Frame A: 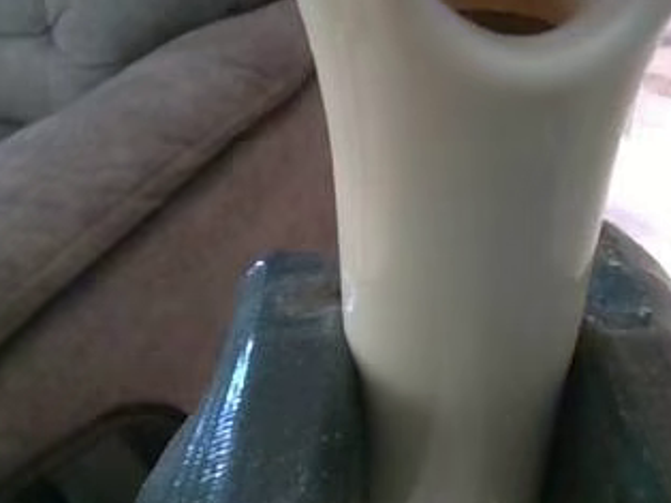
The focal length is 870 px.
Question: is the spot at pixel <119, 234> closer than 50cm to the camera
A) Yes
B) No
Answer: B

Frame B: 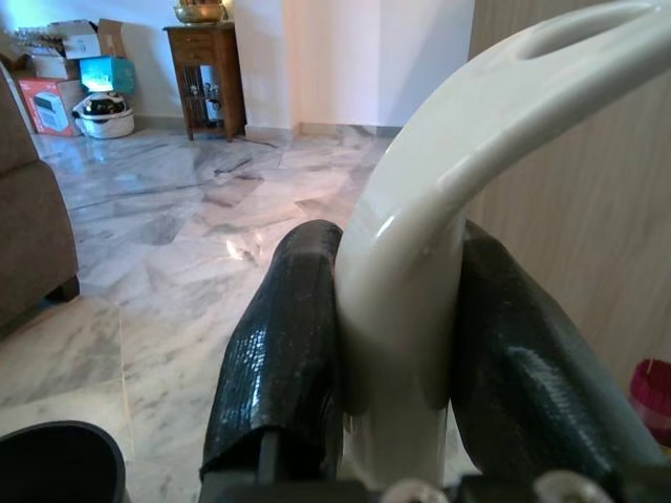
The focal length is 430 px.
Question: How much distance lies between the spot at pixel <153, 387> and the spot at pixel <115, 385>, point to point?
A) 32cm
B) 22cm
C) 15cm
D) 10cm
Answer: D

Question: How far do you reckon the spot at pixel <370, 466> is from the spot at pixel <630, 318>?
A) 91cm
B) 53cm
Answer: A

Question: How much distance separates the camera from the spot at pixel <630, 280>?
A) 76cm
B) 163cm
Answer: A

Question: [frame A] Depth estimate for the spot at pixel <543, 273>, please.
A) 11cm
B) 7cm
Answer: B

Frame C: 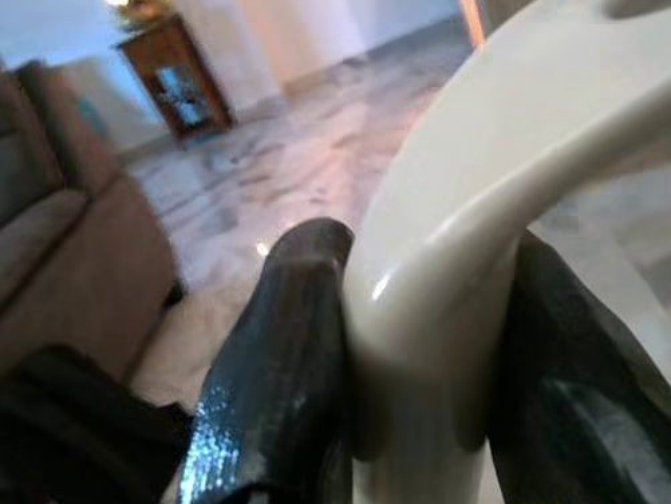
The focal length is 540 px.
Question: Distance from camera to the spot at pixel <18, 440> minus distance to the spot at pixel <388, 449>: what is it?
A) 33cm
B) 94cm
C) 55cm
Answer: B

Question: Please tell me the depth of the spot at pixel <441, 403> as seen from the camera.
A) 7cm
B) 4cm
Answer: A

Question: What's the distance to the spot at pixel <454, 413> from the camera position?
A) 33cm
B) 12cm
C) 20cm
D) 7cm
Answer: D

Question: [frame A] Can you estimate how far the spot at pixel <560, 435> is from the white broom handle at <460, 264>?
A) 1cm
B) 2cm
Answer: B

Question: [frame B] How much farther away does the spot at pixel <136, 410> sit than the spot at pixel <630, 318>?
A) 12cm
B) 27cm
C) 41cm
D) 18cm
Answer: D

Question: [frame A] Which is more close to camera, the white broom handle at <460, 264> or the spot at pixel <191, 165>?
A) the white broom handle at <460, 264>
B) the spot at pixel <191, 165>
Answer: A

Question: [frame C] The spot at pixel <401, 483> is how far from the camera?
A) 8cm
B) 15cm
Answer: A

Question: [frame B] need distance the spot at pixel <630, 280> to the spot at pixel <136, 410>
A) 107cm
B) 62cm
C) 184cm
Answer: A

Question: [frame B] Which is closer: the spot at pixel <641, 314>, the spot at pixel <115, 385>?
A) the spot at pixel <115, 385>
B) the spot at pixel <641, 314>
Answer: B

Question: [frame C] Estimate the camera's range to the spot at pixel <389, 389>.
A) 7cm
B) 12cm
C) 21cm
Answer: A

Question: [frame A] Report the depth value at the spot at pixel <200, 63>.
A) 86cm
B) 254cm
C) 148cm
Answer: A

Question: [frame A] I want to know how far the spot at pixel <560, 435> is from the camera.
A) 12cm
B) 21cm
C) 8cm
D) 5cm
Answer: C

